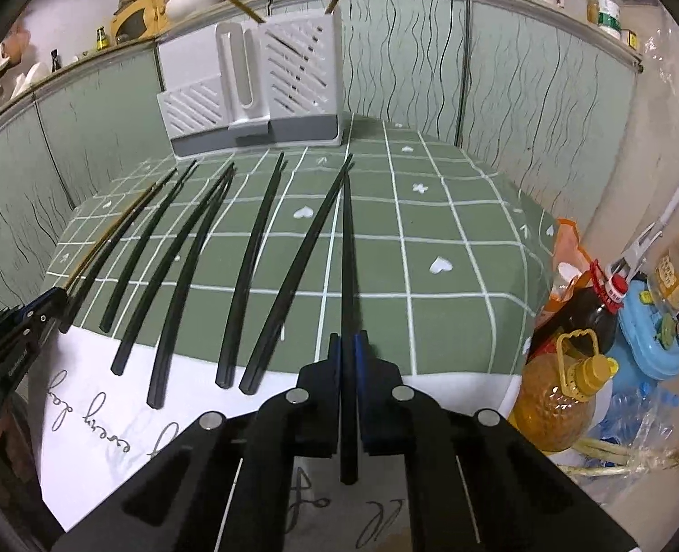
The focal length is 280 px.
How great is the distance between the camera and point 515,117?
431mm

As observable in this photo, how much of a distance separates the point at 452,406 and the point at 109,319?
225mm

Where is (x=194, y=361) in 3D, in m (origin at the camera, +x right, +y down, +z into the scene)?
(-0.079, 0.047, 0.131)

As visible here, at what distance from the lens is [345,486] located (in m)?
0.09

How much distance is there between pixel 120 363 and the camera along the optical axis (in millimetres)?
125

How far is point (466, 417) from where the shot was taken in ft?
0.23

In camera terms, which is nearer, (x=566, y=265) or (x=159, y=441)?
(x=159, y=441)

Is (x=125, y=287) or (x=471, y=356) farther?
(x=125, y=287)

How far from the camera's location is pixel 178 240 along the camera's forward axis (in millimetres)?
195

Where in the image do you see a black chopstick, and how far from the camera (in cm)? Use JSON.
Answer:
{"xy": [347, 258], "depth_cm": 17.7}

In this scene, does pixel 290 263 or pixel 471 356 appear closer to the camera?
pixel 471 356

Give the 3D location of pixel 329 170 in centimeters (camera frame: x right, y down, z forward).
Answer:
(-1.0, -10.4, 26.0)

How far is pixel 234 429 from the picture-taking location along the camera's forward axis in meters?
0.07

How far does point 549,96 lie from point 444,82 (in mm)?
239

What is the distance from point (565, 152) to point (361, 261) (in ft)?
2.04

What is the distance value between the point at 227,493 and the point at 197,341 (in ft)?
0.34

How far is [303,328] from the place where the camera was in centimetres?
14.5

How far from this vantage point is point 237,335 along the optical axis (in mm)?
142
